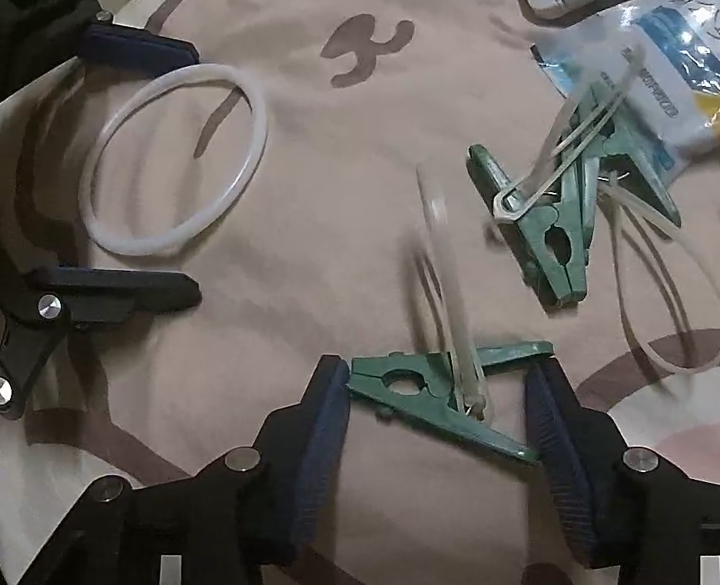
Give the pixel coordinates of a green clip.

(x=436, y=389)

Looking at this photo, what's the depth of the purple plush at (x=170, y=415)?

This image doesn't seem to have a purple plush in it.

